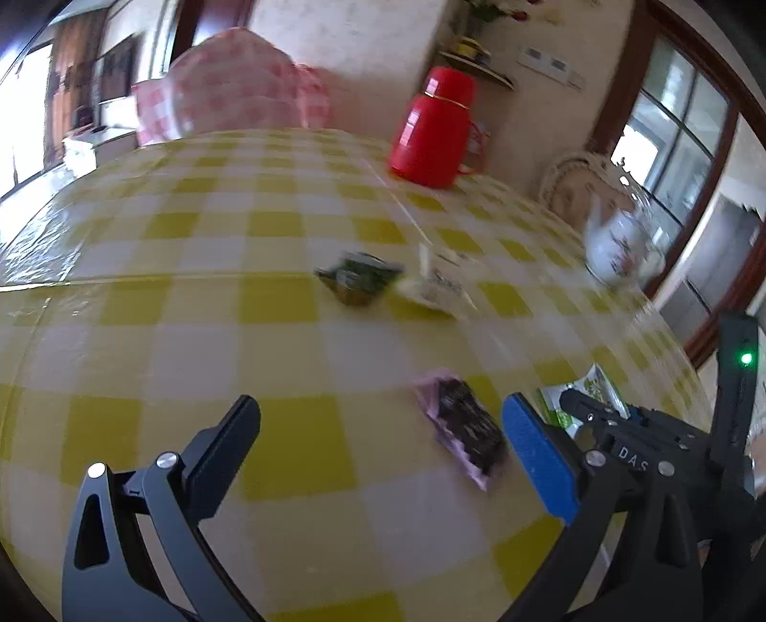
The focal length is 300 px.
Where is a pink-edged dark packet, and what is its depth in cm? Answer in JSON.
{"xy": [460, 431], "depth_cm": 14.6}
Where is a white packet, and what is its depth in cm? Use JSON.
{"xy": [436, 287], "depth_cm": 21.8}
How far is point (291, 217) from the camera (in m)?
0.290
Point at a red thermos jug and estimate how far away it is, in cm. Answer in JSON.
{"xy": [431, 129], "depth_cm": 44.0}
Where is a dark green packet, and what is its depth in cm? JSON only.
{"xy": [357, 280], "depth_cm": 19.4}
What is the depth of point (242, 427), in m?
0.094
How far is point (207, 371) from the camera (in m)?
0.144
